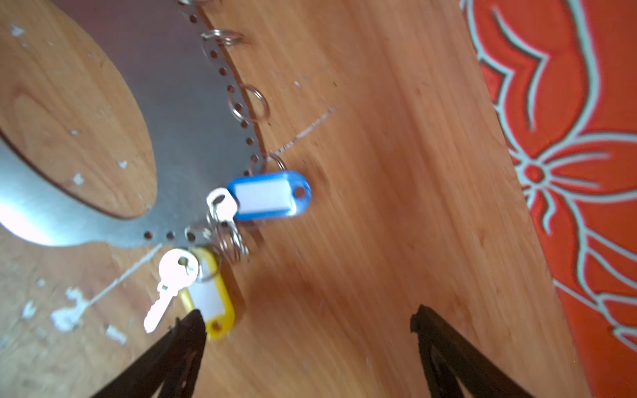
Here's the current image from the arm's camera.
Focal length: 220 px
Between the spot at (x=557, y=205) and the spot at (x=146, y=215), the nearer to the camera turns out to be the spot at (x=146, y=215).
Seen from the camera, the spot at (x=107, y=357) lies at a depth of 10.7 centimeters.
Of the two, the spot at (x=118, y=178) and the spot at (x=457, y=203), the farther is the spot at (x=457, y=203).
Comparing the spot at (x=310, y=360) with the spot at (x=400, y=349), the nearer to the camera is the spot at (x=310, y=360).
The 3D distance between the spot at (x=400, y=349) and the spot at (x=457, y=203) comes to 13.2 centimeters.
